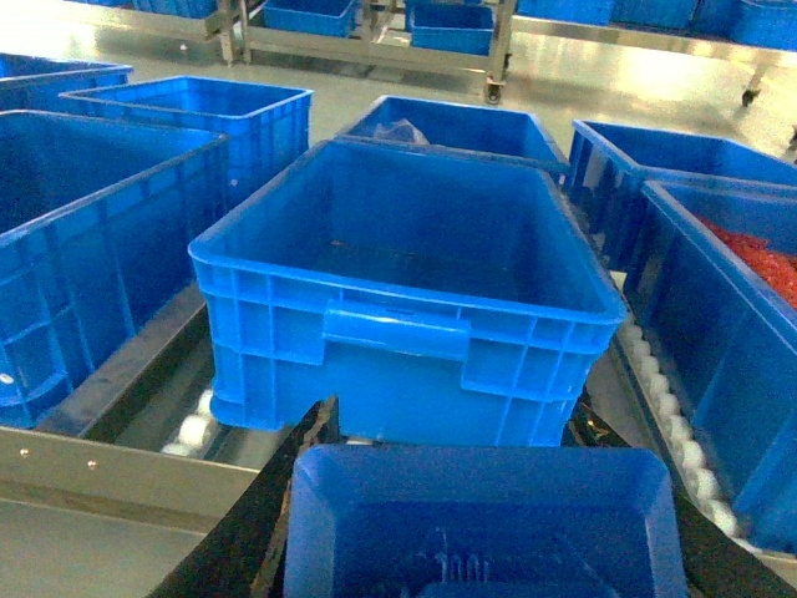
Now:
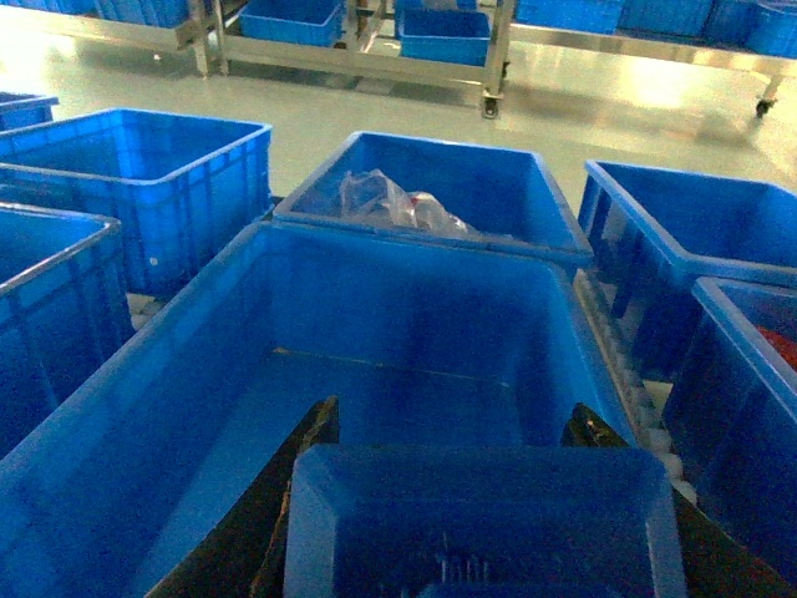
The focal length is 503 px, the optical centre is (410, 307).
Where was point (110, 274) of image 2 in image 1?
[220, 173]
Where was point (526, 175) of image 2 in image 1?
[524, 131]
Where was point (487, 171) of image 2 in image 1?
[491, 128]
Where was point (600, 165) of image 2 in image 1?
[584, 122]
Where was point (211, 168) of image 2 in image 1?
[273, 116]
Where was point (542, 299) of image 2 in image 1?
[531, 194]
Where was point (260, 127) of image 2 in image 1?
[303, 91]
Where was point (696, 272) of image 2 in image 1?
[646, 178]
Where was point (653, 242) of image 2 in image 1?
[616, 162]
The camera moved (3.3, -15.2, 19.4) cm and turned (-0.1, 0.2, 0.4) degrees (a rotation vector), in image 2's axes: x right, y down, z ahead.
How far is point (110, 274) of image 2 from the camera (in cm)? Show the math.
In image 1: (220, 173)
Lens distortion: small
With the camera's turn undone = (220, 173) rotated by (0.1, -0.2, -0.4) degrees = (217, 173)
Disparity in x = 217 - 110 = 107 px
Pixels from centre = 217 - 410 = -193 px
Depth = (focal length · move right - pixels from centre · move ahead) / disparity = (503 · 3.3 - (-193) · 19.4) / 107 = (1659.9 - (-3744.2)) / 107 = 5404.1 / 107 = 50.5 cm
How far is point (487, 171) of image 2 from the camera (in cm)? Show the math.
In image 1: (491, 128)
Lens distortion: small
With the camera's turn undone = (491, 128) rotated by (0.1, -0.2, -0.4) degrees = (488, 127)
Disparity in y = 127 - 171 = -44 px
Pixels from centre = 127 - 307 = -180 px
Depth = (focal length · move down - pixels from centre · move ahead) / disparity = (503 · (-15.2) - (-180) · 19.4) / (-44) = (-7645.6 - (-3492)) / (-44) = -4153.6 / (-44) = 94.4 cm
